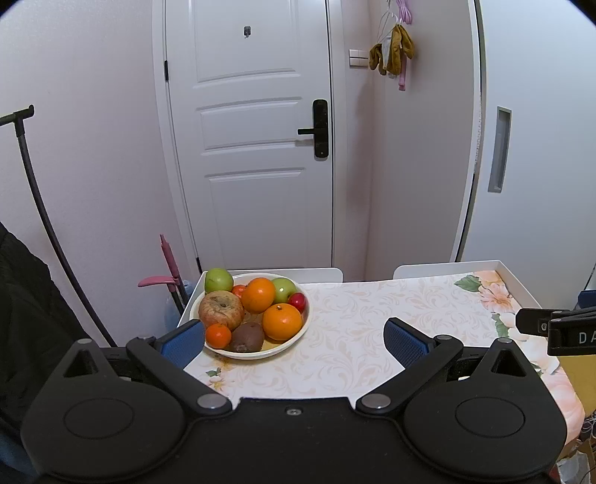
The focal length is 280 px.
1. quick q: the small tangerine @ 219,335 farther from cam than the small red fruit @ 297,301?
no
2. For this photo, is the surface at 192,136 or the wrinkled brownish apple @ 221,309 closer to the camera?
wrinkled brownish apple @ 221,309
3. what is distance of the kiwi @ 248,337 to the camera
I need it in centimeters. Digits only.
37.3
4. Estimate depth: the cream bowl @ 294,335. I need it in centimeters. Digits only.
39.7
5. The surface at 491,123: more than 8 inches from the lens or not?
yes
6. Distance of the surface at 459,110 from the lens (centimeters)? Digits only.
46.8
